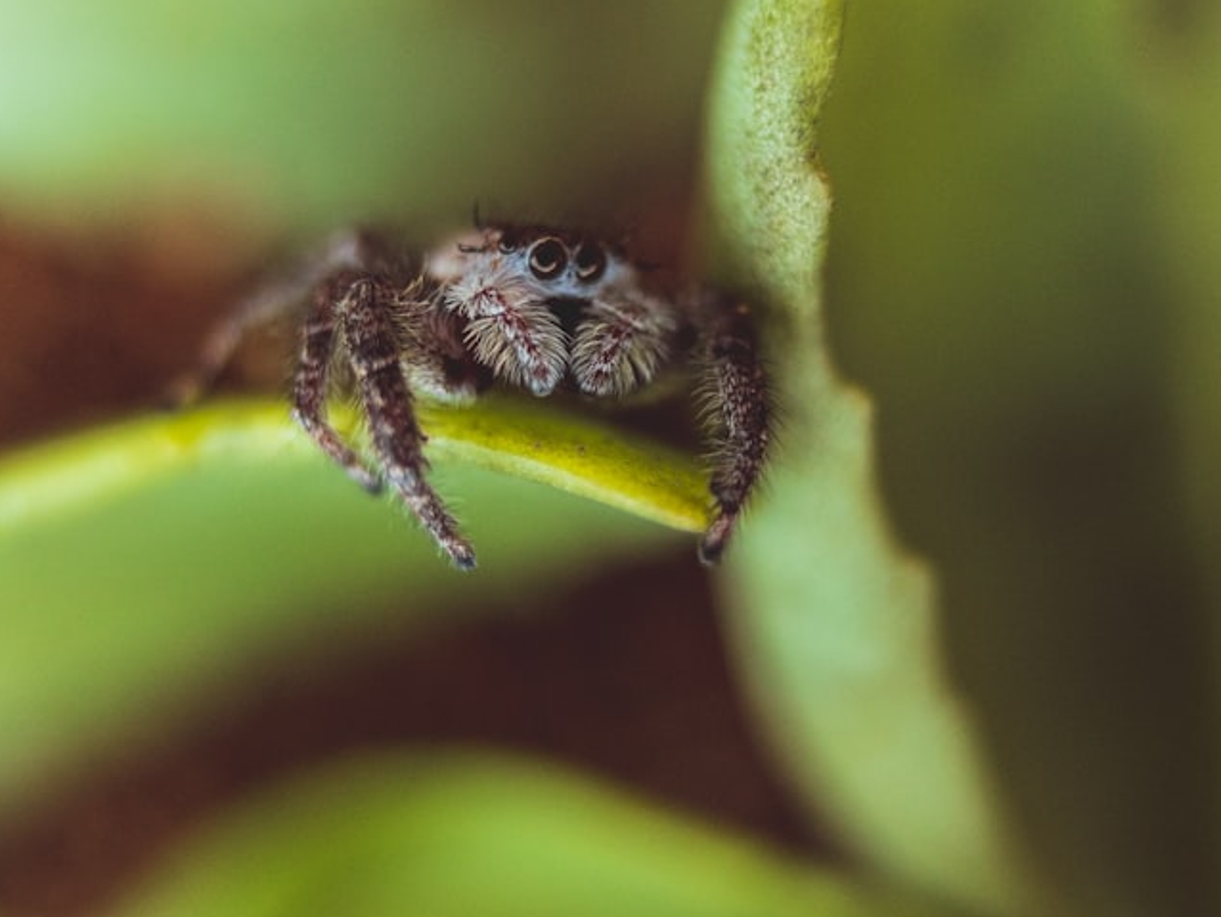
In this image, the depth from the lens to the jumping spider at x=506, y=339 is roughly 6.5 centimeters.
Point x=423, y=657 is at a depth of 9.1 centimeters.
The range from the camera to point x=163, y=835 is 9.1 centimeters.
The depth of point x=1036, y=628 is 7.3 centimeters.
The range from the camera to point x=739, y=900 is 7.8 centimeters.
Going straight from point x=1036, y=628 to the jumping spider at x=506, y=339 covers 1.7 centimeters.
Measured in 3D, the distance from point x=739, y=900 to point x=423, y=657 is 1.8 centimeters.
